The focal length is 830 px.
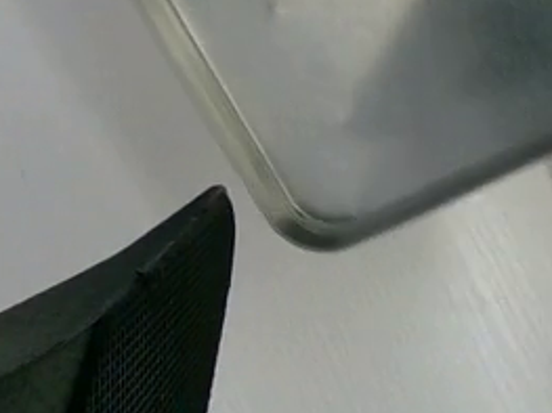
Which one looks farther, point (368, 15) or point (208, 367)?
point (368, 15)

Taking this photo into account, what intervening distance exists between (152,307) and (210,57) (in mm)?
187

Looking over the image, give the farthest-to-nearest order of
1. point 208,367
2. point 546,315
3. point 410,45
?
point 546,315 > point 410,45 > point 208,367

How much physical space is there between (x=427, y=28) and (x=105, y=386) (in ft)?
0.628

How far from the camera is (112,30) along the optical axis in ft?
1.402

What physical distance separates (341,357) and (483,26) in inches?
8.53

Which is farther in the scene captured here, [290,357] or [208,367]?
[290,357]

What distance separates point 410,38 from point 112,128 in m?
0.210

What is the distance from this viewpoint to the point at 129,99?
16.83 inches

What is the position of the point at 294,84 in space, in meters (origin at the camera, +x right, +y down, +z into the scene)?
(0.006, -0.041, 0.276)

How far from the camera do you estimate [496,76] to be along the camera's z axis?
0.254m

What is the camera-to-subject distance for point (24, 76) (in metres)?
0.433

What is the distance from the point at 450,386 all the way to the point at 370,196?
6.77 inches

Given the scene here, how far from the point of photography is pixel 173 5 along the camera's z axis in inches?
10.98

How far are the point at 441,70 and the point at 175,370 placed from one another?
0.170 m

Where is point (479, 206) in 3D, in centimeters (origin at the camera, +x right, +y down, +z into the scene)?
(10.3, 0.0, 41.0)

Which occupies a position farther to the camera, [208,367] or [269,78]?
[269,78]

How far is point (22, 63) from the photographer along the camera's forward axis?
433 millimetres

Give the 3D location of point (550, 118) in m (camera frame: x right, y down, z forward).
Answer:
(0.087, -0.027, 0.251)

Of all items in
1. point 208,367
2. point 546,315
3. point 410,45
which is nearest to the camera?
point 208,367

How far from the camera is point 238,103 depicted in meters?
0.285

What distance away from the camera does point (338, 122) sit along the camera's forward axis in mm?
275

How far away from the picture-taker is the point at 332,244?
295mm
